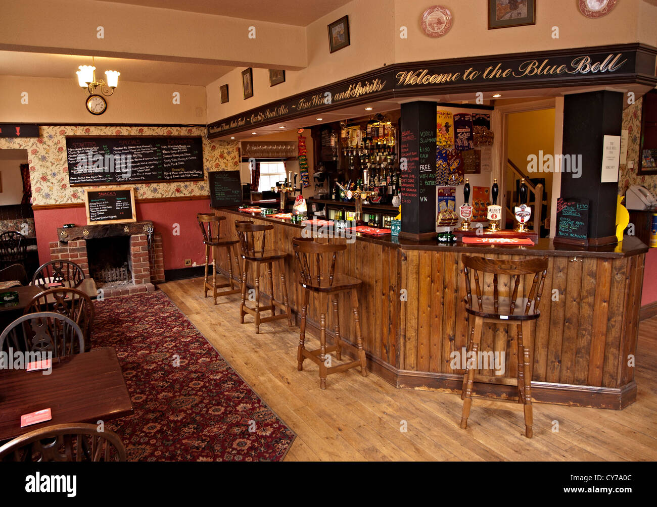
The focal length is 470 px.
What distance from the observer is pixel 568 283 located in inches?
134

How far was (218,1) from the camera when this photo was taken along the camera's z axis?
13.0ft

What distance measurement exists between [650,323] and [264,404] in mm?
4387

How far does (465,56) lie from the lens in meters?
3.48

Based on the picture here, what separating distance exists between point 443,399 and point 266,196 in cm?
861

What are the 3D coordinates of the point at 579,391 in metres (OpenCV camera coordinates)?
(1.84, 1.01, 3.46)

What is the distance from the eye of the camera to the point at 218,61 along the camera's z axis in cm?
443

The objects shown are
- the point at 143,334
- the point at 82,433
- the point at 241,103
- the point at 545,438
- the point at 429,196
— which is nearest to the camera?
the point at 82,433

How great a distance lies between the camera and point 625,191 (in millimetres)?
5062

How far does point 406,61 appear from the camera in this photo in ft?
11.8

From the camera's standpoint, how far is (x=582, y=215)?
3494 mm

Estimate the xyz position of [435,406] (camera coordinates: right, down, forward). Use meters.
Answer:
(0.80, 1.14, 3.54)

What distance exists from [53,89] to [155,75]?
142 centimetres

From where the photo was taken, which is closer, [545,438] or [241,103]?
[545,438]

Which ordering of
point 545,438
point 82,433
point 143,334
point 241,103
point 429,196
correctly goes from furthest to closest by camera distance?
point 241,103, point 143,334, point 429,196, point 545,438, point 82,433

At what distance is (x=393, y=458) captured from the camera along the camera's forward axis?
288cm

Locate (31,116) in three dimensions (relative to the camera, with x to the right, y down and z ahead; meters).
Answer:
(-4.13, -1.90, 6.55)

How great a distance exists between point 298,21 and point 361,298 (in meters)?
2.74

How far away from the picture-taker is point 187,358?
4547mm

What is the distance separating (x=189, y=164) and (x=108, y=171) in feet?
4.01

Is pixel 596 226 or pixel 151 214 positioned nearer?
pixel 596 226

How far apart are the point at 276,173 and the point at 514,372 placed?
9.66 m

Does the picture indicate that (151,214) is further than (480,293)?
Yes
